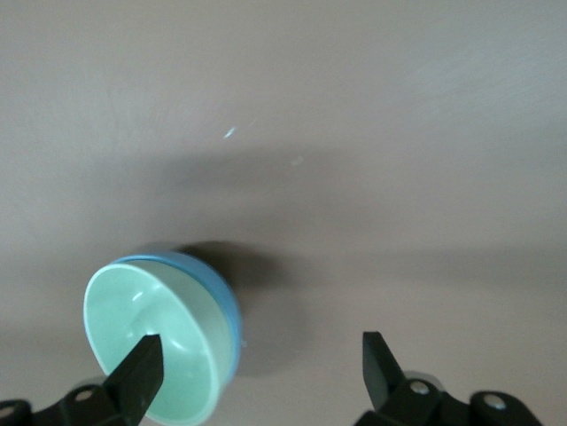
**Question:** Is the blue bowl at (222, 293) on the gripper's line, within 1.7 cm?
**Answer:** No

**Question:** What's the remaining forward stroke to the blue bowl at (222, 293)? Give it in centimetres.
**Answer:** 10.8

